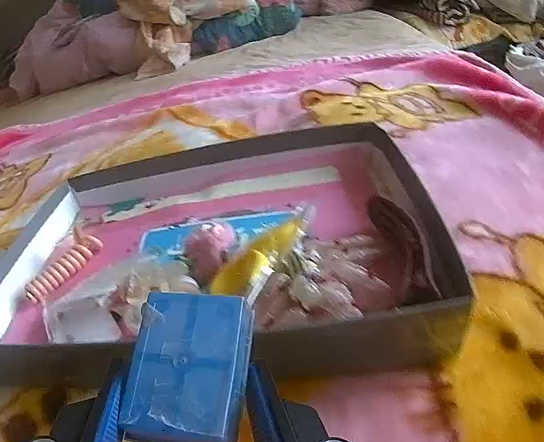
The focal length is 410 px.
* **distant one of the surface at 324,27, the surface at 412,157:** The surface at 324,27
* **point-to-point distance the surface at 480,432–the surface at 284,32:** 1222 mm
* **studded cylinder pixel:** No studded cylinder visible
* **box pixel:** 325,348
